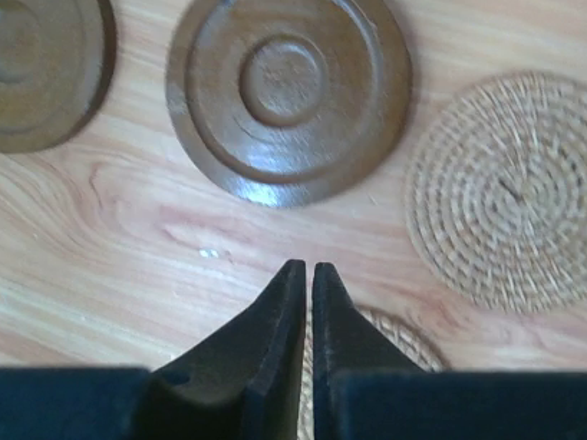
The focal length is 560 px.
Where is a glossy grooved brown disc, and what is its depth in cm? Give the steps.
Pixel: (290, 63)
Opposite edges: (178, 133), (396, 24)
Span in pixels = √((396 - 178)² + (133 - 24)²) = 244 px
Real span ≈ 10.9 cm
Distance = focal length · real span / span in pixels = 560 · 10.9 / 244 = 25.0 cm
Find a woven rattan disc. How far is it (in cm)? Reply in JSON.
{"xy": [527, 191], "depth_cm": 23.6}
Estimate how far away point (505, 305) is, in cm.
24.3
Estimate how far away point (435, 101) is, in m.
0.240
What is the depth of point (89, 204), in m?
0.280
